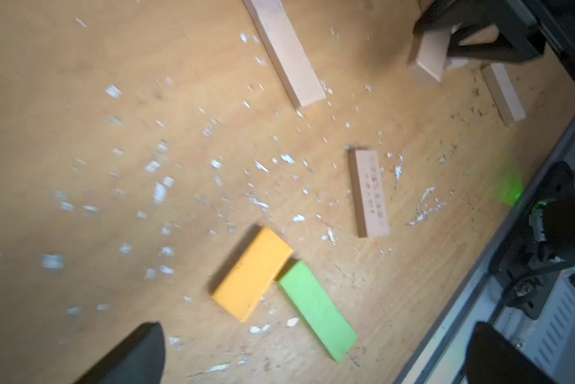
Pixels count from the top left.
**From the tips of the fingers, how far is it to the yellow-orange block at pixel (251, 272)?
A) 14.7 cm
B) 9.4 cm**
A

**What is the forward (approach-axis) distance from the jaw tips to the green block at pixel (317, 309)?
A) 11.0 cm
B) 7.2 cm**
A

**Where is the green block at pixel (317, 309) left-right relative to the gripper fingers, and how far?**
0.8 cm to the right

